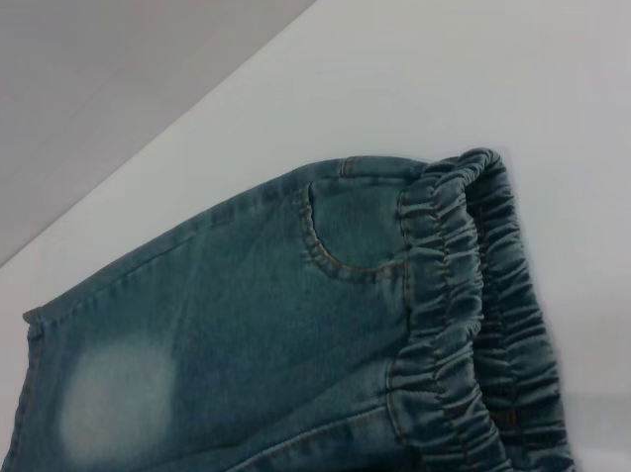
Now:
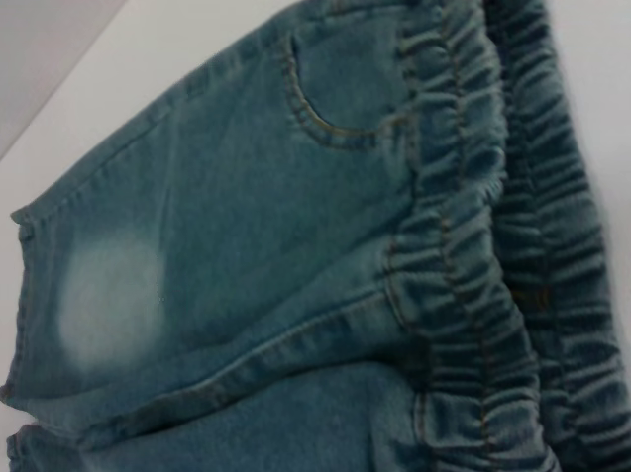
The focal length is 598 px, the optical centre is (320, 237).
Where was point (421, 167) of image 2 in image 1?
[415, 305]
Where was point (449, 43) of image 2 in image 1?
[438, 214]
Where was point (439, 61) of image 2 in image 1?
[430, 226]
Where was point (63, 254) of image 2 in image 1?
[72, 355]
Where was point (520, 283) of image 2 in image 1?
[494, 405]
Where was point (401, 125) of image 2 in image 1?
[399, 269]
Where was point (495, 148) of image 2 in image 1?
[475, 297]
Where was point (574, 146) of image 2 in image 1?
[533, 299]
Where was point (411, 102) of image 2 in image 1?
[407, 252]
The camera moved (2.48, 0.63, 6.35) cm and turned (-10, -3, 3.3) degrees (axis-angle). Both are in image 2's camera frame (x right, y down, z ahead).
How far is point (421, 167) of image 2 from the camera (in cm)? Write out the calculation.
Same point in image 1: (415, 305)
Lens distortion: small
With the camera's turn undone = (415, 305) rotated by (10, 3, -3.3) degrees = (448, 194)
Shift in x = 448 - 421 = 27 px
Pixels from centre = 448 - 320 = 128 px
Depth = (focal length × move right - pixels from centre × move ahead) / shift = (598 × 2.48 - 128 × 6.35) / 27 = (1483.04 - 812.8) / 27 = 670.24 / 27 = 24.8 cm
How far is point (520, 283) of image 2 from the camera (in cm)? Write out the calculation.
Same point in image 1: (494, 405)
Lens distortion: small
With the camera's turn undone = (494, 405) rotated by (10, 3, -3.3) degrees = (529, 288)
Shift in x = 529 - 520 = 9 px, too small to triangulate
Depth ≈ 22.3 cm
